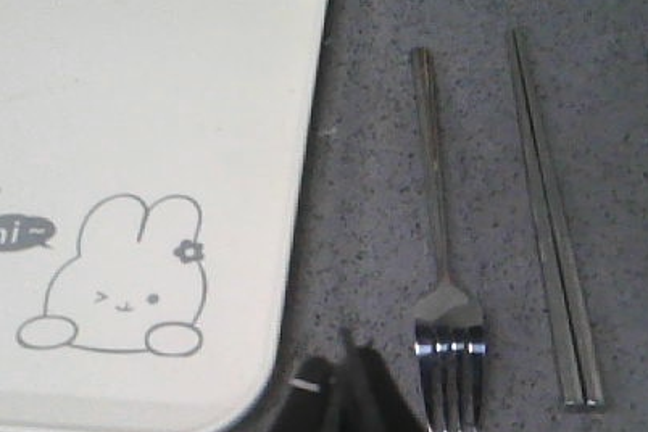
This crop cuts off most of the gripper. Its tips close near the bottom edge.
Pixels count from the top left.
how far left-right is the fork relative to the hand
A rough figure will do. Don't use digits.
Right by four centimetres.
The fork: still ahead of the fingertips after they advance 6 centimetres in the direction they face?
Yes.
Is the white plate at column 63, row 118 less than 19 centimetres from the gripper's fingertips?
No.
